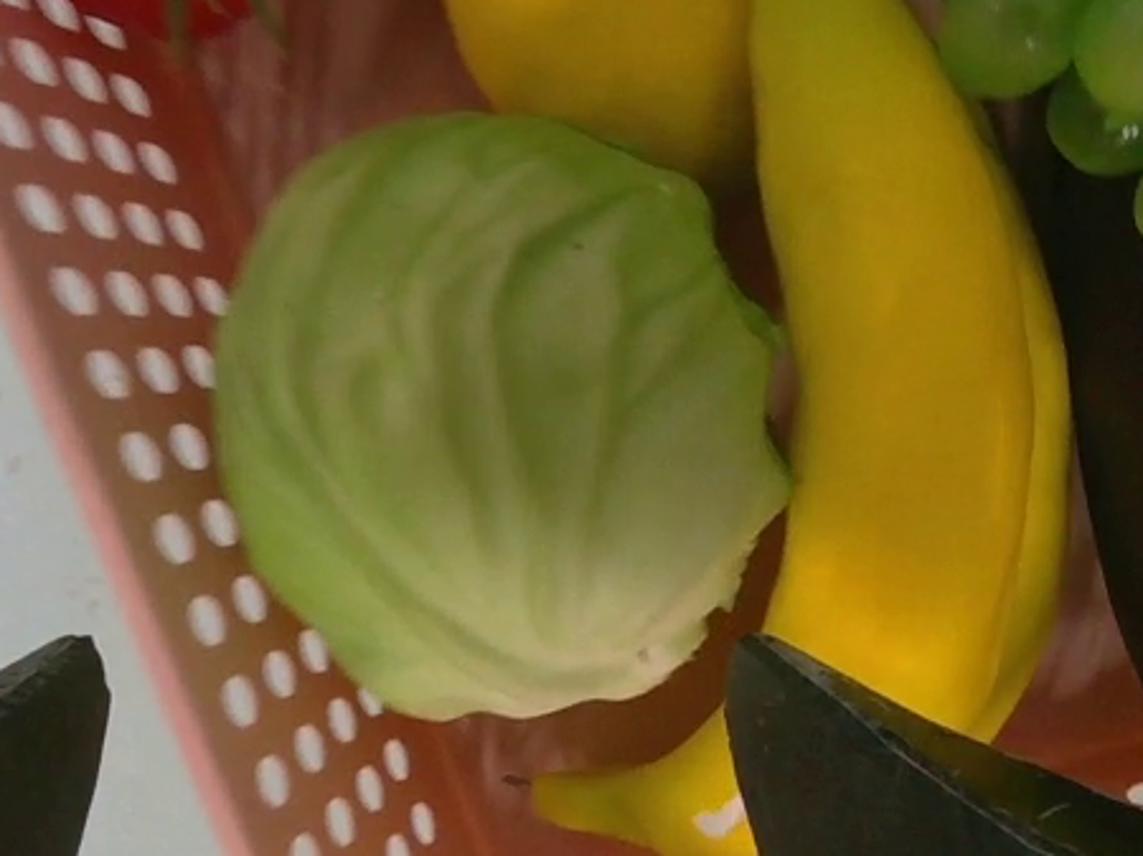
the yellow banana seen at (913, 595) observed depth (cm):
15.5
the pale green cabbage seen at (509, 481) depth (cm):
14.5
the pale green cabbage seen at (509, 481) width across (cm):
8.5
